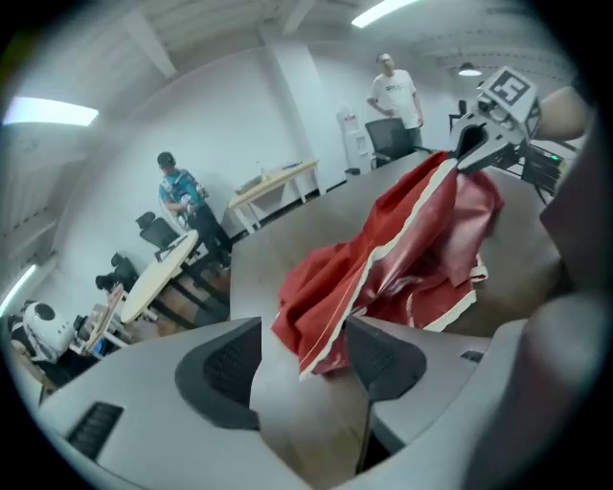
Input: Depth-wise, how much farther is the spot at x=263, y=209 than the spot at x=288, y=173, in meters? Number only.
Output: 1.03
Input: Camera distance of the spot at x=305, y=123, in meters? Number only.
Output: 1.71
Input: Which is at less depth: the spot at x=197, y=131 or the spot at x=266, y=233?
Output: spot at x=266, y=233
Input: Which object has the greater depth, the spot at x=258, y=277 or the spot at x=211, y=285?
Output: spot at x=211, y=285
